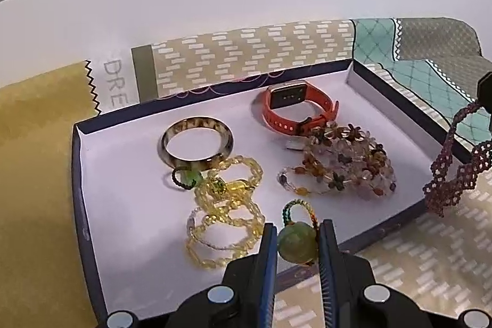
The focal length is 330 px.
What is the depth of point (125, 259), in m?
0.184
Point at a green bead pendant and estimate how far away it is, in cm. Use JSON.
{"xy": [298, 239], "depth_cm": 12.2}
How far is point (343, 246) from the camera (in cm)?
18.6
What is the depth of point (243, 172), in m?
0.253
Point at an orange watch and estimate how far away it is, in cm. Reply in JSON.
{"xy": [292, 92], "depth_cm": 31.6}
